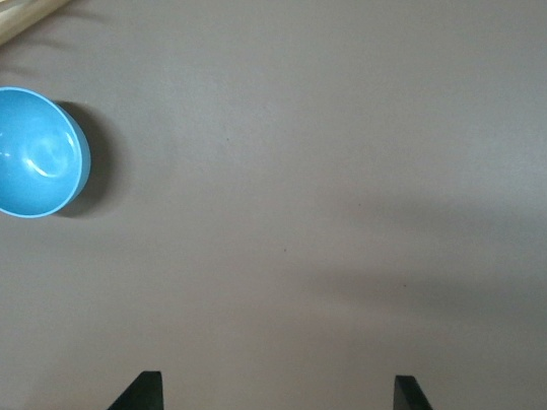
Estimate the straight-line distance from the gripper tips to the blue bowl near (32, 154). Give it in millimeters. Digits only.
450
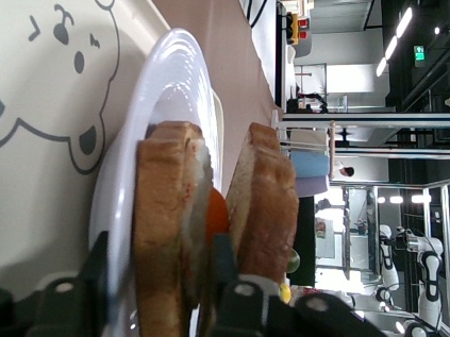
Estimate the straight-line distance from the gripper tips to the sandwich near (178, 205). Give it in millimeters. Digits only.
30
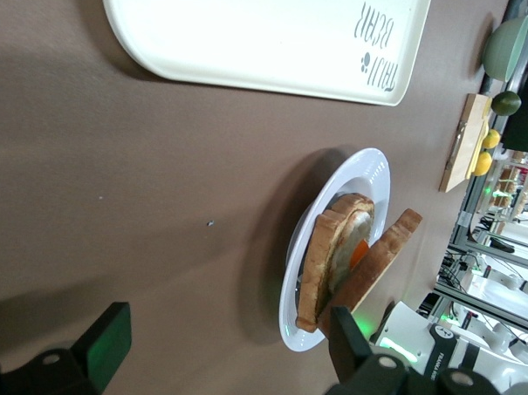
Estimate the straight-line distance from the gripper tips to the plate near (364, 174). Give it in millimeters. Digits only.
231
